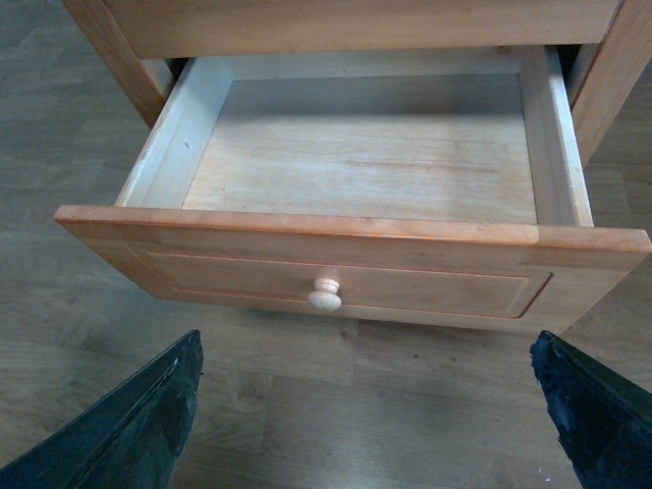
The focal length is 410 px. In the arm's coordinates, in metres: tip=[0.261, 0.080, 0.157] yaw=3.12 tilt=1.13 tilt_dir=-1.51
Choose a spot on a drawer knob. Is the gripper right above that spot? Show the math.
Drawer knob: pixel (324, 300)
Spot straight below the gripper: (394, 486)
Gap right in the picture: about -0.035 m
Gap up in the picture: about 0.092 m
Picture right, in the arm's axes = (cos(yaw), sin(yaw)) = (cos(3.12), sin(3.12)) = (-1.000, 0.022)
Picture up, in the arm's axes = (-sin(yaw), cos(yaw)) = (-0.022, -1.000)
Move = gap right * picture right + gap up * picture up = -0.035 * (-1.000, 0.022) + 0.092 * (-0.022, -1.000) = (0.033, -0.093) m
New position = tip + move = (0.261, 0.080) + (0.033, -0.093) = (0.294, -0.013) m
Length of the move = sqrt(0.033^2 + (-0.093)^2) = 0.099 m
Lined up (within 0.02 m)? 0.099 >= 0.02, so no
